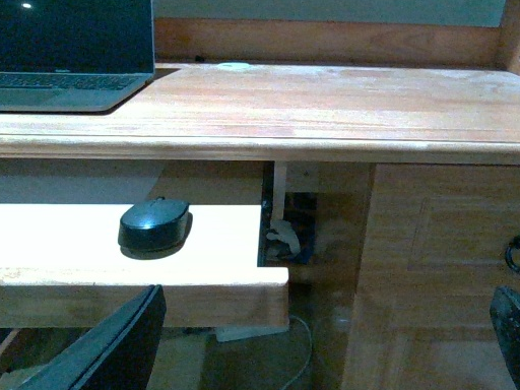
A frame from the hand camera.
Q: How far away from the viewer does the small oval wireless mouse sit?
A: The depth is 35.7 centimeters.
Q: Would you mind estimating how wide the small oval wireless mouse is?
A: Probably around 6.0 centimeters.
